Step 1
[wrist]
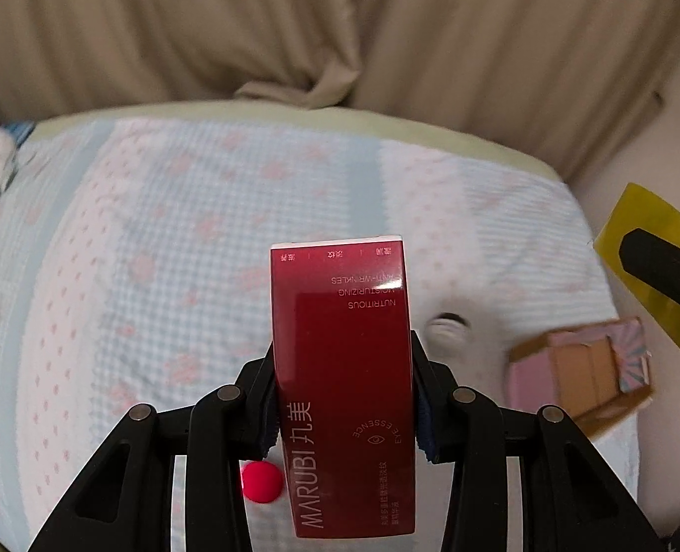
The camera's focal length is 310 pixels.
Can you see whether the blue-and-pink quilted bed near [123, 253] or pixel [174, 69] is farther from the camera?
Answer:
The more distant is pixel [174, 69].
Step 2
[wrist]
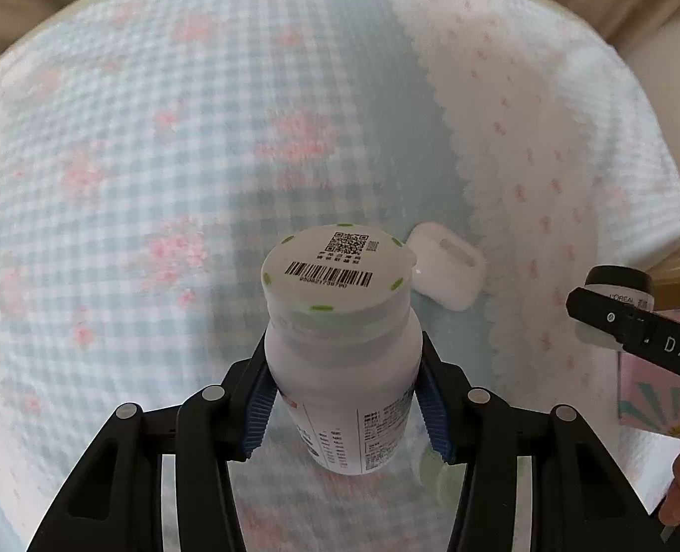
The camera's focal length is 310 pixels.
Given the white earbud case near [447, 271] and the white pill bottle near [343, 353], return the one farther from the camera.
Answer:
I'd go with the white earbud case.
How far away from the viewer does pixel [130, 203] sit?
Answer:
Roughly 5.7 inches from the viewpoint.
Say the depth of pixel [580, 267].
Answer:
The camera is 7.4 inches from pixel [580, 267].
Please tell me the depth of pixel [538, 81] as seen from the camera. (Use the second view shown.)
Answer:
Depth: 8.2 inches.
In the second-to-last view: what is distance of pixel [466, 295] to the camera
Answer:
Pixel [466, 295] sits about 17.5 inches away.
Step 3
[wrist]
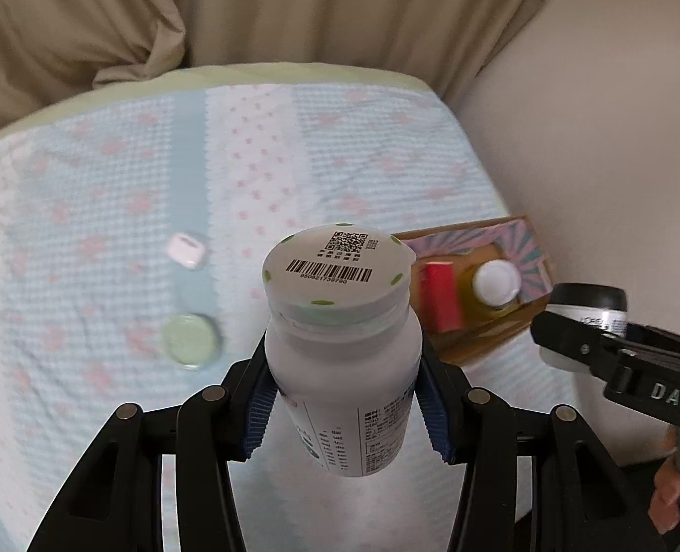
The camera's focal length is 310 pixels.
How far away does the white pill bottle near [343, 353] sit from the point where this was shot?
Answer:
Approximately 2.9 inches.
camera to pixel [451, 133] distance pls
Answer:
I'd say 24.0 inches.
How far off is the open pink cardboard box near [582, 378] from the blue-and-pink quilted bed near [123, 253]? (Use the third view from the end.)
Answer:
About 30.9 inches apart.
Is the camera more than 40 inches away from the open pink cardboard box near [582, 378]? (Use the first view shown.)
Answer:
No.
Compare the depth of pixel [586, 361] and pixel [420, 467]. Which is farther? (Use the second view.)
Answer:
Probably pixel [586, 361].
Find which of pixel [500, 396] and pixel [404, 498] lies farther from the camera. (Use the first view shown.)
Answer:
Pixel [500, 396] is deeper.
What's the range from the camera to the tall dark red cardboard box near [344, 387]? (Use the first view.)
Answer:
Roughly 3.4 inches from the viewpoint.
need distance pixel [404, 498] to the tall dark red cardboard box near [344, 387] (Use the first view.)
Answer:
Just about 1.8 inches.
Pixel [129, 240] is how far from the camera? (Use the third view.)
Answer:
It's roughly 14.3 inches from the lens.
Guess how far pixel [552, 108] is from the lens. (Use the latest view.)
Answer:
I'd estimate 20.7 inches.
